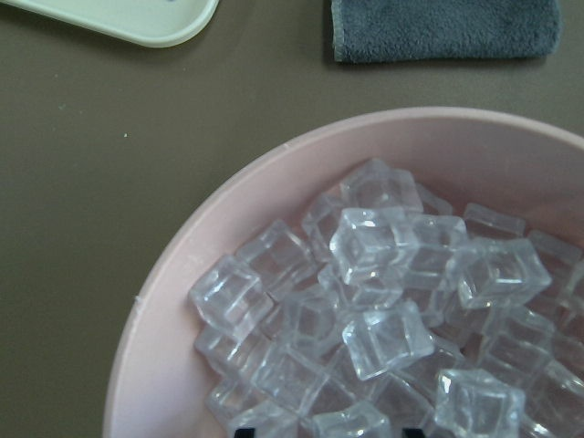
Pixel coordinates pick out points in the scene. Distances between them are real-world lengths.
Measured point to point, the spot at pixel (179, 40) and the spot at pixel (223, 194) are fifteen centimetres apart.
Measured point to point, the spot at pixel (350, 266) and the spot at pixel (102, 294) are fifteen centimetres apart.
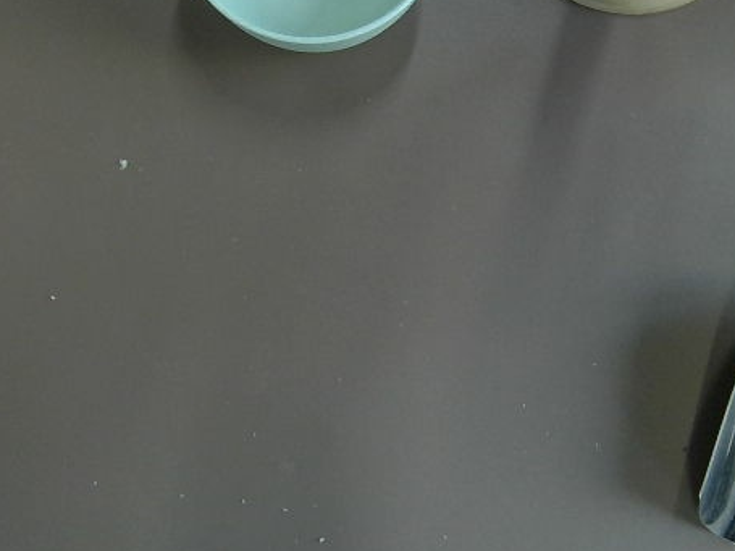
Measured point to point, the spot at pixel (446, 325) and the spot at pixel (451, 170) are nine centimetres apart.
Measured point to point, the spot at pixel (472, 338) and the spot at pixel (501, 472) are seven centimetres apart.
